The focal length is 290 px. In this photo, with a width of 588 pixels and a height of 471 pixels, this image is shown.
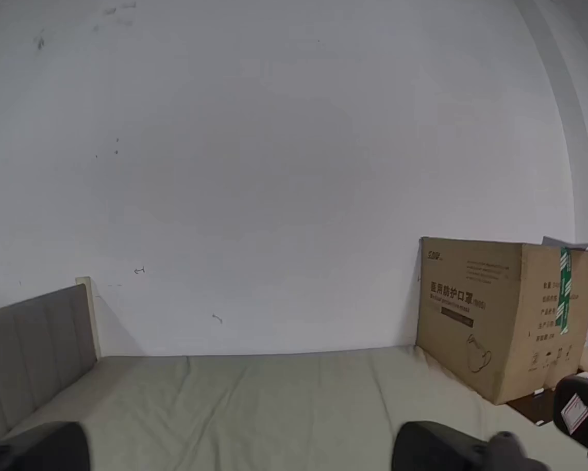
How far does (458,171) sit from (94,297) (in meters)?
1.830

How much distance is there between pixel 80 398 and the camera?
0.676 metres

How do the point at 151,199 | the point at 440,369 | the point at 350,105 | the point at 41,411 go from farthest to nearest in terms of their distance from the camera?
1. the point at 350,105
2. the point at 151,199
3. the point at 440,369
4. the point at 41,411

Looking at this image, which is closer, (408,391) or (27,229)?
(408,391)

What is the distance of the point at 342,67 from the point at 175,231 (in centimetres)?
107.6

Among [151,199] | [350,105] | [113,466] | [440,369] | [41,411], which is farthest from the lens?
[350,105]

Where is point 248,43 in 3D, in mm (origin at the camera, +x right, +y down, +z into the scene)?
(-168, -925, 1218)

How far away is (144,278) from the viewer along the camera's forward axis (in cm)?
112.5

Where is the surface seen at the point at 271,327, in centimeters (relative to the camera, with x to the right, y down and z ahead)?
(-8.9, 38.8, 120.2)

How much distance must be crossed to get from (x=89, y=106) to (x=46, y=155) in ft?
1.063

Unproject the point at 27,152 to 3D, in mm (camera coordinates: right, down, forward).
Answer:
(-1297, -506, 1037)

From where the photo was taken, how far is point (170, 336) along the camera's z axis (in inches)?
44.68

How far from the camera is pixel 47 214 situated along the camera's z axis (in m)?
1.054

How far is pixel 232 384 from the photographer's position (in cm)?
88.5

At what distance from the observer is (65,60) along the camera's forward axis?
107.7 cm

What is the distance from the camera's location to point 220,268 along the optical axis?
1177 millimetres

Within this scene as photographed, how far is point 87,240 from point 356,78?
56.65 inches

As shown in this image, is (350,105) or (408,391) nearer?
(408,391)

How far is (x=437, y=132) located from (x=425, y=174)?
0.239m

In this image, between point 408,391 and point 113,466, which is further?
point 408,391

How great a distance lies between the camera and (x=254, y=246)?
120.0cm

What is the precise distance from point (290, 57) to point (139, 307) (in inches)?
52.44

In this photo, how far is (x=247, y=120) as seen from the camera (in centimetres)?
120.7
